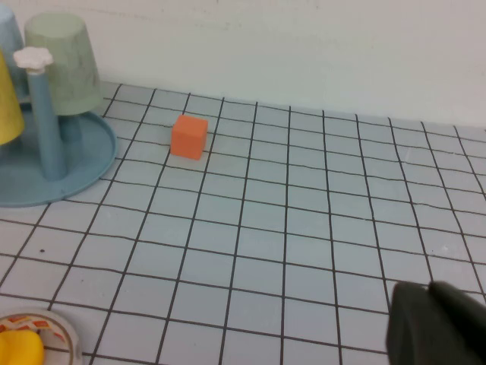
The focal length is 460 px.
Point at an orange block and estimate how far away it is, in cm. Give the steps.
Location: (189, 135)
Opposite edges: (184, 158), (193, 116)
Apparent size = sqrt((193 - 184)^2 + (158 - 116)^2) = 43 px
Real size ≈ 5.2 cm
Depth = focal length * real size / apparent size = 460 * 5.2 / 43 = 55.6 cm
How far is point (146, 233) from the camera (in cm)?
46.0
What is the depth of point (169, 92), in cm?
66.7
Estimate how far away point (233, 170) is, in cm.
55.4
